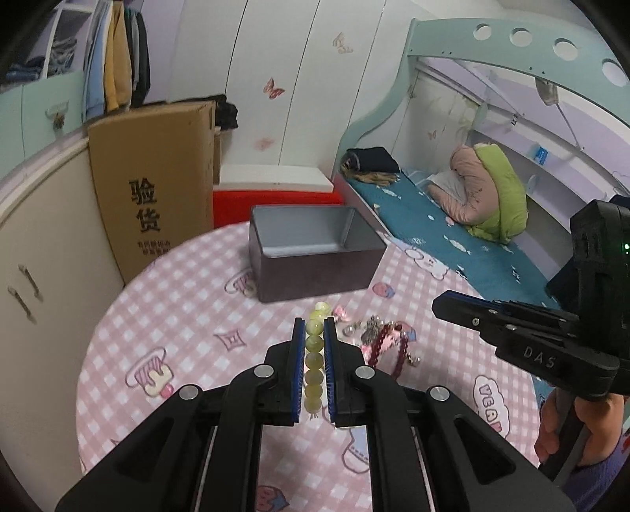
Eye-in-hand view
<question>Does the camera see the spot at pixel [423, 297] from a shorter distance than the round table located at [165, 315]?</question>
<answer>No</answer>
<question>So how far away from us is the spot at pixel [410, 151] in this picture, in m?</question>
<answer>Around 1.642 meters</answer>
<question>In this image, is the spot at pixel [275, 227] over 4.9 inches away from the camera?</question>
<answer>Yes</answer>
